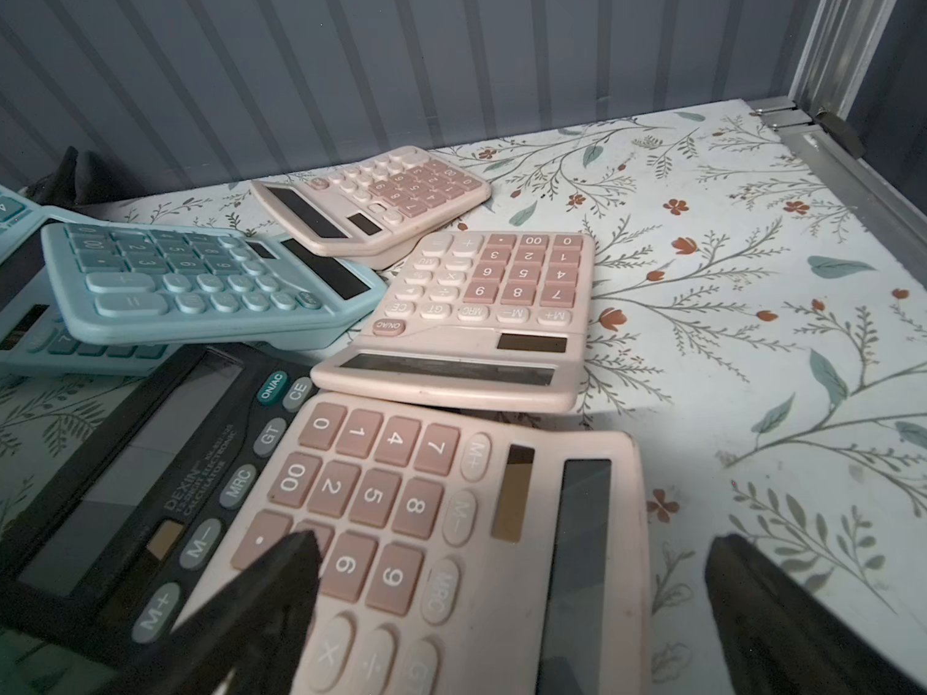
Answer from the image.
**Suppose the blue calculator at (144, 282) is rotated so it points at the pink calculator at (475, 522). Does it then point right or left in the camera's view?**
right

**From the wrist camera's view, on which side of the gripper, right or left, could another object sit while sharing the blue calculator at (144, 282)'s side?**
left

